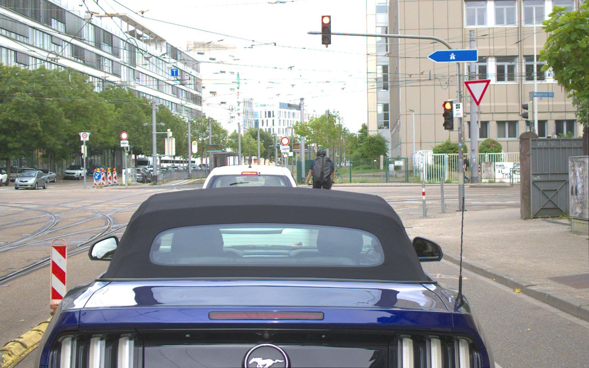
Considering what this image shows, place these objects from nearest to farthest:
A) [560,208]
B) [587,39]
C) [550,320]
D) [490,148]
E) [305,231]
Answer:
[305,231]
[550,320]
[560,208]
[587,39]
[490,148]

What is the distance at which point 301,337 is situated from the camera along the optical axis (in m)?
3.60

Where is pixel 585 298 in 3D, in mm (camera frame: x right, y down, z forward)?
(3125, 1257, 11205)

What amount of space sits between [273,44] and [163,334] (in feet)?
99.9

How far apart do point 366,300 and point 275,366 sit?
67 cm

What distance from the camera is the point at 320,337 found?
11.8ft

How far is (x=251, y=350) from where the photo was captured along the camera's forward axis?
3.52m

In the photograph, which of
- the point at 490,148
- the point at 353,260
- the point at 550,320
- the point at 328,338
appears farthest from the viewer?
the point at 490,148

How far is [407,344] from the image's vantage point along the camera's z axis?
12.2 feet

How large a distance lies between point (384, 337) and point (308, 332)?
26 cm

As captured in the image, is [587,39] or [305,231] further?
[587,39]

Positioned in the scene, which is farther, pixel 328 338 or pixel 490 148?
pixel 490 148

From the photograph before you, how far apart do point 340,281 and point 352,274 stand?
37 centimetres

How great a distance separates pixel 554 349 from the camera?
8799 millimetres

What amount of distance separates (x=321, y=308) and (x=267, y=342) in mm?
412

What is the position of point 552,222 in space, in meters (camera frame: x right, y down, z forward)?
(5.58, 0.91, 22.55)

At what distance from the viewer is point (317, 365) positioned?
3.59 meters

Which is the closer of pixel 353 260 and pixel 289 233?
pixel 289 233

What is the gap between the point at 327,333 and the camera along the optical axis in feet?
11.7

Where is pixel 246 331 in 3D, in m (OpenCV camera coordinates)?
(-0.16, 0.52, 3.66)

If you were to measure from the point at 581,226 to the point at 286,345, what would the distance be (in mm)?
18664

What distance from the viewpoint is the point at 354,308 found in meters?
3.92

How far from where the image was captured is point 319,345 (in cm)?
352
